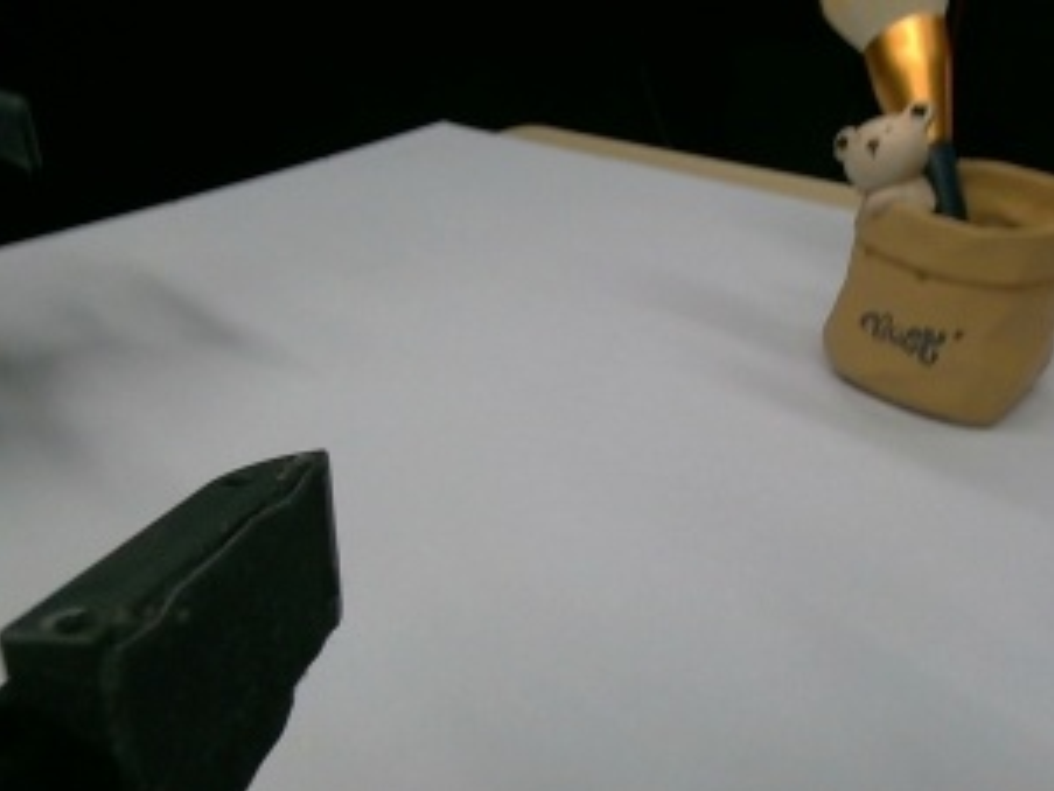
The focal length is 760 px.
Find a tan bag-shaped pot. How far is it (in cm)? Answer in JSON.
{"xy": [943, 320], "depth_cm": 26.1}
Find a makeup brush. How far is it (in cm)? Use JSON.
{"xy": [912, 78], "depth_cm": 27.7}
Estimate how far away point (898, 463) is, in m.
0.265
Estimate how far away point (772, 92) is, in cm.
139.5
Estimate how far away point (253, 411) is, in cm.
32.2
